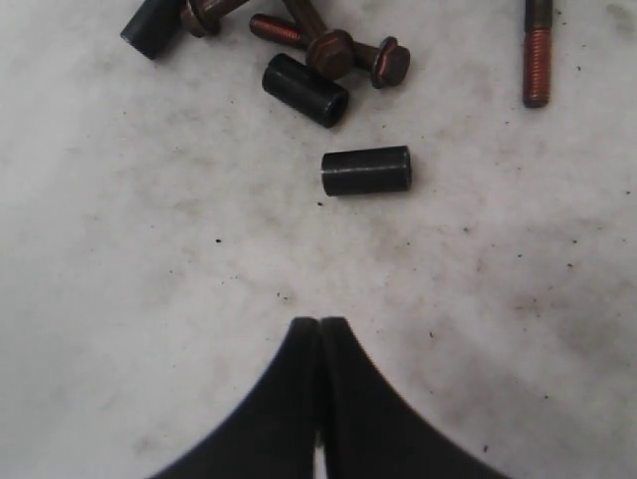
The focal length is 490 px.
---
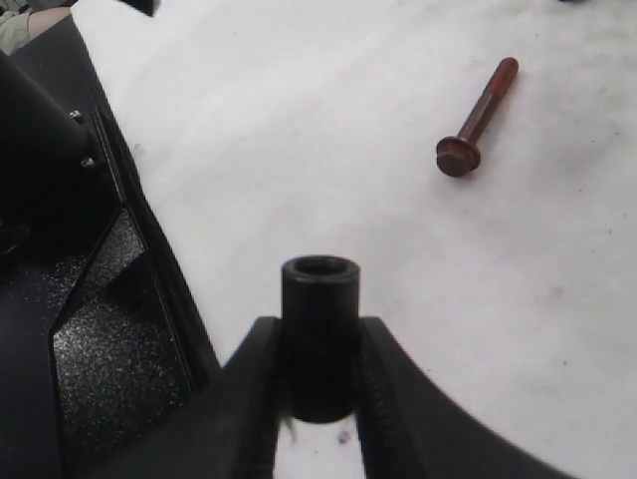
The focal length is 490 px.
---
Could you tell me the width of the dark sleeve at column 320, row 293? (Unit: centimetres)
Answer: 1.7 cm
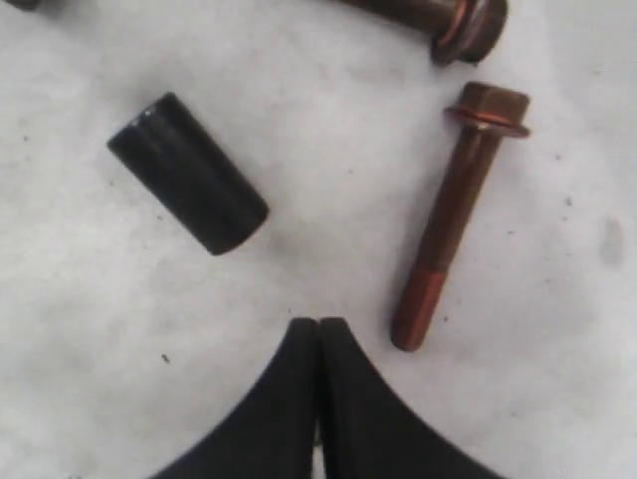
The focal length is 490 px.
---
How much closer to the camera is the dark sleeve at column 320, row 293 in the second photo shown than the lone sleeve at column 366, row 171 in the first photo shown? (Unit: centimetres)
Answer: 8.6 cm
